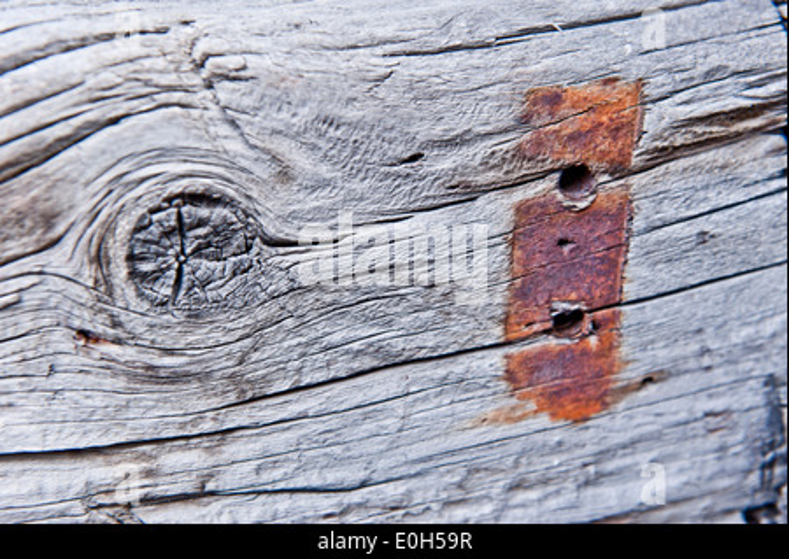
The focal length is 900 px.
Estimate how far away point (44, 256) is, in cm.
23.4
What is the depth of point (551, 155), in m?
0.259
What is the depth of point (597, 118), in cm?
25.9
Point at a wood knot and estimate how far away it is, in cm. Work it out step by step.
Pixel: (193, 254)
Edge pixels: (127, 258), (258, 249)
Span in pixels = √((258 − 127)² + (258 − 249)²) = 131 px
True span ≈ 3.5 cm
Distance from the camera = focal length × true span ÷ span in pixels = 900 × 3.5 ÷ 131 = 24.0 cm
